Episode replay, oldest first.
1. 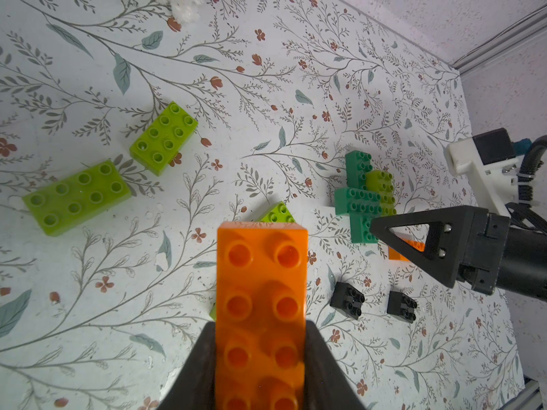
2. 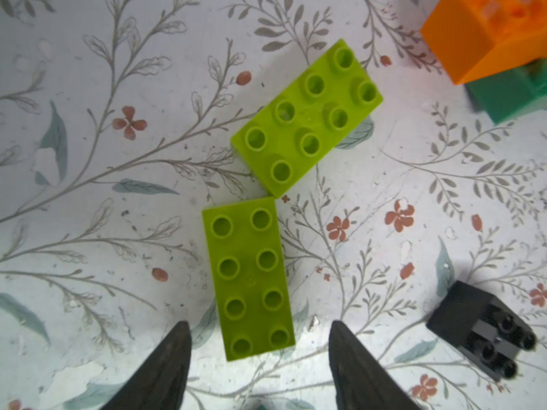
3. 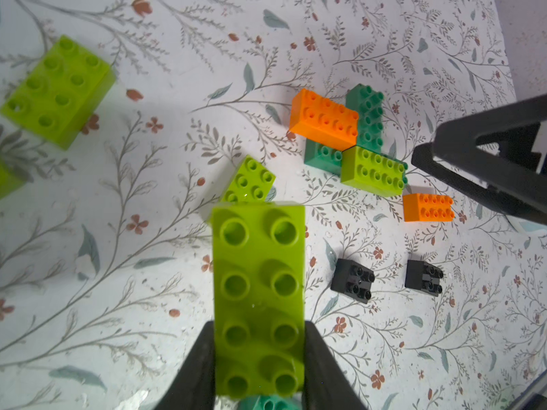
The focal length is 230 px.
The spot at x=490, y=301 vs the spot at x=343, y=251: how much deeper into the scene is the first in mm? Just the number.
116

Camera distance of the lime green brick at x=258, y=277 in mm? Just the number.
77

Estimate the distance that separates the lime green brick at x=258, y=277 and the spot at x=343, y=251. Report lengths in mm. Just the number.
186

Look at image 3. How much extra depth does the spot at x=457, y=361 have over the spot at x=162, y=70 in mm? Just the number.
128

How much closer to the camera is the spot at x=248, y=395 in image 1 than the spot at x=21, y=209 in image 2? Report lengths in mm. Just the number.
23

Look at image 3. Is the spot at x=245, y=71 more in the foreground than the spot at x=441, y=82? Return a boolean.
True

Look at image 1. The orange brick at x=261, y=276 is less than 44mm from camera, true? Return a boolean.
False

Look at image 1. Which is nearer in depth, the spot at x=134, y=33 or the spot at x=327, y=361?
spot at x=327, y=361

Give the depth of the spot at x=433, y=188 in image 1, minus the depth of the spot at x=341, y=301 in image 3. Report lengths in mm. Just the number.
235

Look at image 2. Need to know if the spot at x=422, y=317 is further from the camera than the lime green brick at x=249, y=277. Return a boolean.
True

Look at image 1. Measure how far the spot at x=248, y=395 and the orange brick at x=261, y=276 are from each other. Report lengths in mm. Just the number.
34

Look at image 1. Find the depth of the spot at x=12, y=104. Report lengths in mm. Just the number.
176

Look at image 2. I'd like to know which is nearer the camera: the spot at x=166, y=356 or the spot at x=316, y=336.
spot at x=166, y=356

